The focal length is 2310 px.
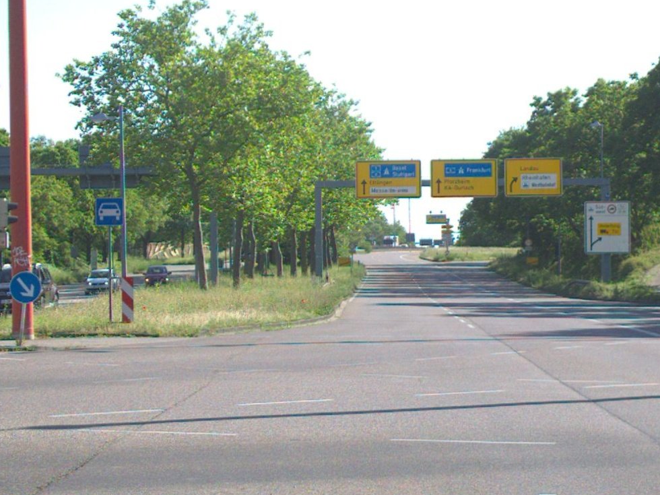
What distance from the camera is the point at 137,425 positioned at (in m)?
22.2

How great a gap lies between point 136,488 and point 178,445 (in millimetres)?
3682

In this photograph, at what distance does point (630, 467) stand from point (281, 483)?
120 inches

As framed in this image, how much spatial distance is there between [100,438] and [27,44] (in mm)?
28840

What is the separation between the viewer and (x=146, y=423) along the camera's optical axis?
2226 cm

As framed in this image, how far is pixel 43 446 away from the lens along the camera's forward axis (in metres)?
19.6

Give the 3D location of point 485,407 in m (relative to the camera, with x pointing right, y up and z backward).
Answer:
(1.70, -1.73, -25.06)

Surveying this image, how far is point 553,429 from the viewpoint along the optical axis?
2170cm

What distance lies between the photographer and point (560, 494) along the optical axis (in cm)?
1572

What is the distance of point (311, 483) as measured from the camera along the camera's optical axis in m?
16.4

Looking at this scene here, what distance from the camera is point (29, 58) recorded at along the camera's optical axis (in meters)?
48.2

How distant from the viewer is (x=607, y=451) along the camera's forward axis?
19.3 metres

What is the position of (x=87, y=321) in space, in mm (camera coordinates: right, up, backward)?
(-5215, -1589, -49675)

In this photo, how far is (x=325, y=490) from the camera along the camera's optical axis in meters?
15.9

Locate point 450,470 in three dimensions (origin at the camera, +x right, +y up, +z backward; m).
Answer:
(0.92, -1.69, -17.57)
